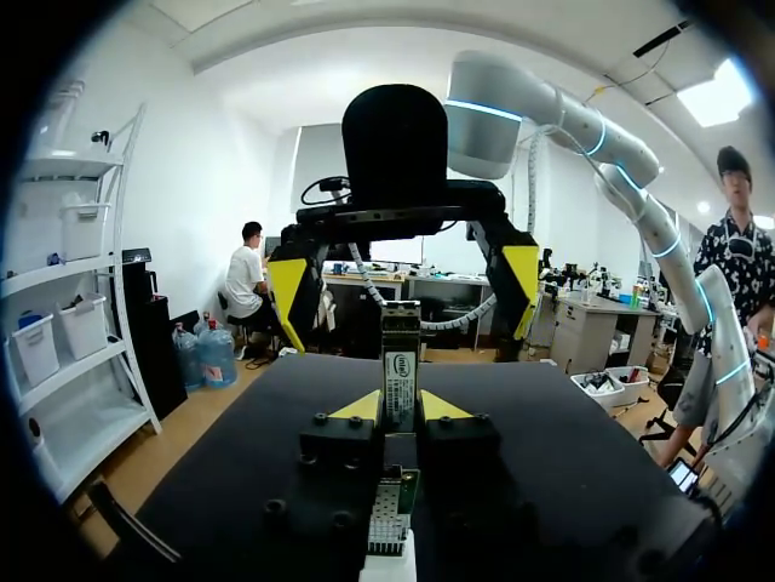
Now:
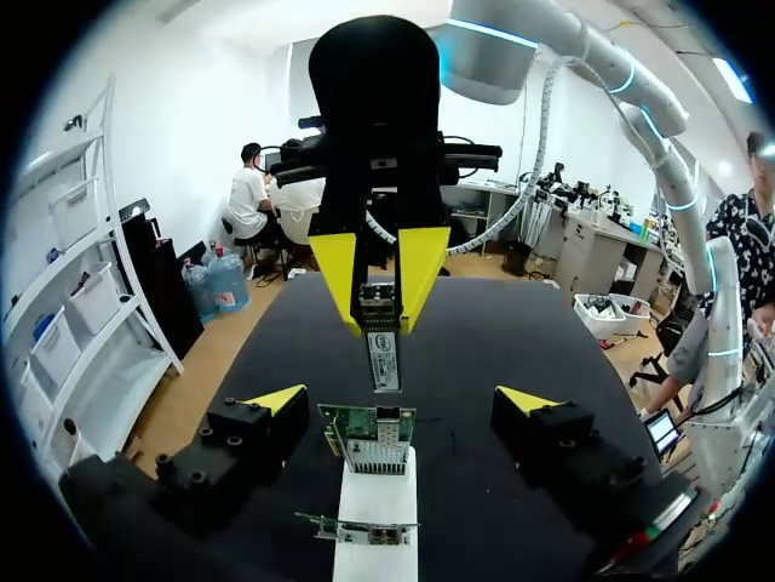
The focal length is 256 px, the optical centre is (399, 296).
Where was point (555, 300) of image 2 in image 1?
[554, 375]
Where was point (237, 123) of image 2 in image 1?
[244, 199]
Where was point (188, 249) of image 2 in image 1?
[181, 314]
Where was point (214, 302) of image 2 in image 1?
[201, 374]
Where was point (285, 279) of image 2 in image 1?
[274, 365]
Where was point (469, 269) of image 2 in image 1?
[463, 361]
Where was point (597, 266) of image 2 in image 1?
[591, 343]
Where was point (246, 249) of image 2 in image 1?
[238, 329]
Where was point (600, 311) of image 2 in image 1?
[597, 387]
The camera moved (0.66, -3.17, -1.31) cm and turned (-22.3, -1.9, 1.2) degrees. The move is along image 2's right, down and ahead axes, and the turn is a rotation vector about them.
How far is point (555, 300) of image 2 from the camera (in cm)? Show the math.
Match in image 1: (554, 375)
Lens distortion: too large to triangulate
Depth by eye ~ 53.5 cm
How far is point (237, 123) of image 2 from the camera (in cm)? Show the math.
Match in image 1: (244, 199)
Lens distortion: too large to triangulate
Depth by eye ~ 182.3 cm
